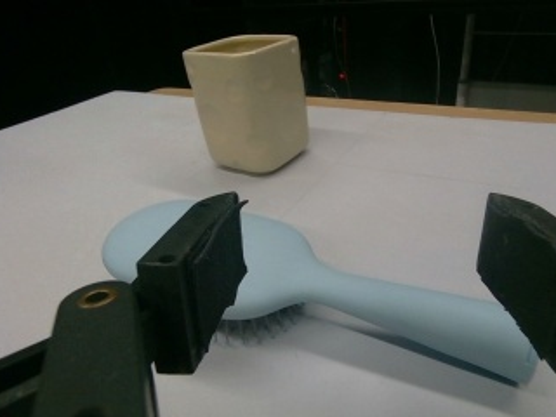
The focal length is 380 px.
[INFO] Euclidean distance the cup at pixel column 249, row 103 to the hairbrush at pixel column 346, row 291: 19.0cm.
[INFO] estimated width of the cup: 9.5cm.
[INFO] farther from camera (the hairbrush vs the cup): The cup.
